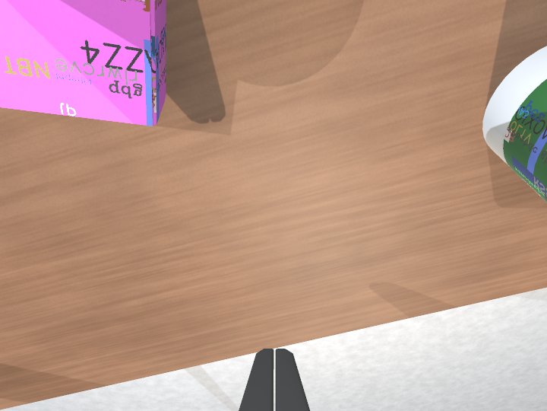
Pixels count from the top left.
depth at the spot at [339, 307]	22.3 centimeters
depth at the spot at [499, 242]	19.7 centimeters
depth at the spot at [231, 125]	13.8 centimeters
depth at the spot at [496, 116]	13.7 centimeters
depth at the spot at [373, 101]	13.7 centimeters
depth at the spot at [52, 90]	10.2 centimeters
